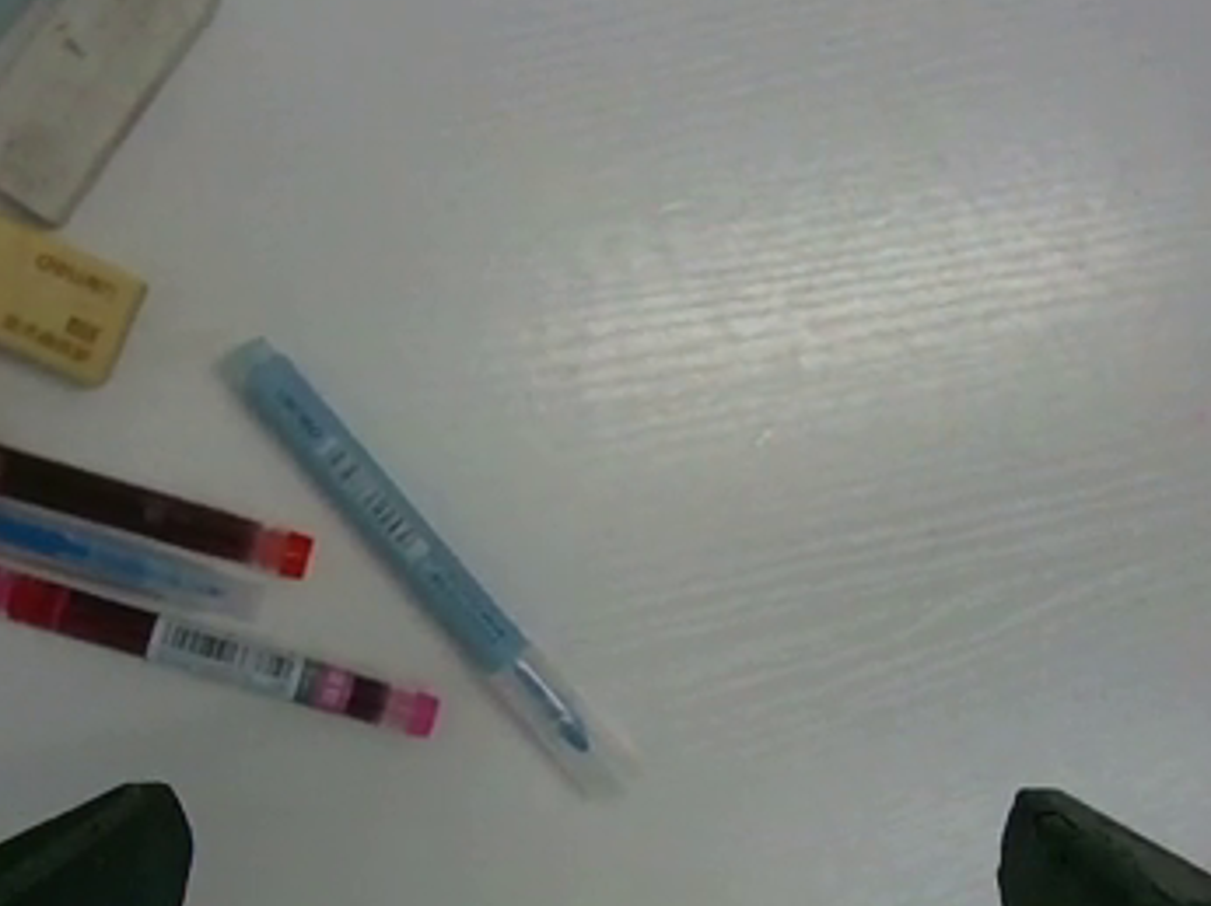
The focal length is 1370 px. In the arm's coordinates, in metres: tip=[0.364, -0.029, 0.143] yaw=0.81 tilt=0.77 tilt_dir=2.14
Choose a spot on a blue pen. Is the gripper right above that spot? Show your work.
Blue pen: at (526, 680)
Going straight down, the gripper lands at: (467, 651)
Gap right in the picture ≈ 0.013 m
Gap up in the picture ≈ -0.007 m
Picture right, in the arm's axes = (cos(yaw), sin(yaw)) = (cos(0.81), sin(0.81)) = (0.689, 0.724)
Picture up, in the arm's axes = (-sin(yaw), cos(yaw)) = (-0.724, 0.689)
Move = gap right × picture right + gap up × picture up = 0.013 × (0.689, 0.724) + (-0.007) × (-0.724, 0.689) = (0.014, 0.005) m
New position = tip + move = (0.364, -0.029) + (0.014, 0.005) = (0.378, -0.024) m
Length of the move = √(0.014² + 0.005²) = 0.015 m
Lined up (within 0.02 m)? 0.015 < 0.02, so yes
